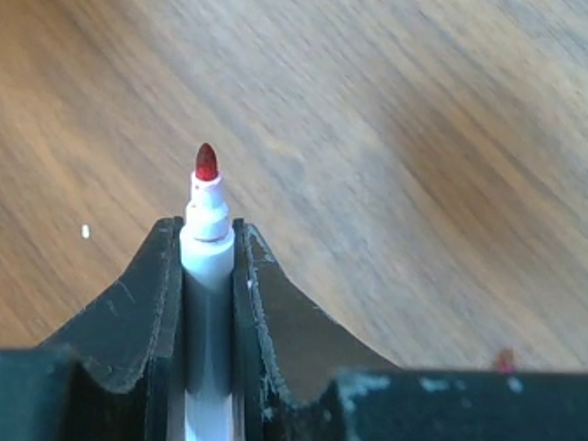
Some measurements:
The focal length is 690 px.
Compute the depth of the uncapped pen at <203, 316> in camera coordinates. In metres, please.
0.117 metres

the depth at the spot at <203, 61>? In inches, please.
10.2 inches

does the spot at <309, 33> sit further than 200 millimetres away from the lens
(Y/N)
Y

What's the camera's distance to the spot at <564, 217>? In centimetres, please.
23.3 centimetres

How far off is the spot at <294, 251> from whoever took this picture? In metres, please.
0.263 metres

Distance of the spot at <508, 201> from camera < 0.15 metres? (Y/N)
N

